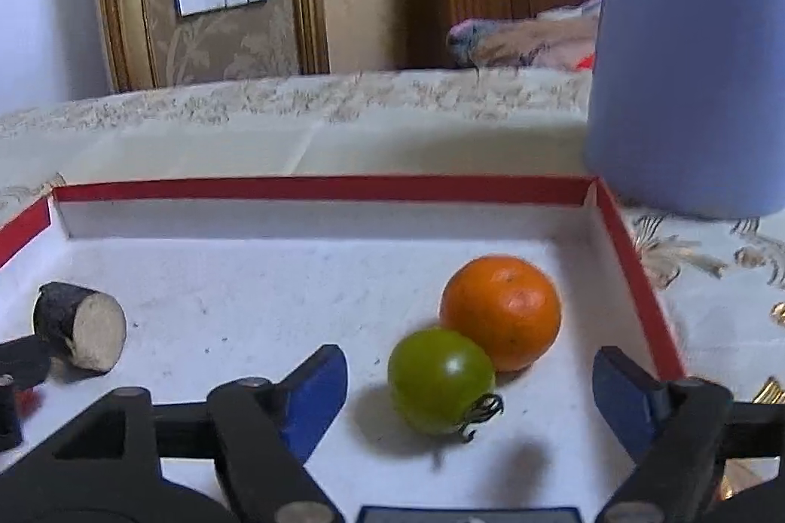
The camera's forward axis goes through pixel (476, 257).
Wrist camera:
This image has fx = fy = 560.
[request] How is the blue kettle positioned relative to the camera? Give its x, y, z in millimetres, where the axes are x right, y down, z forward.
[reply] (133, -71, 286)
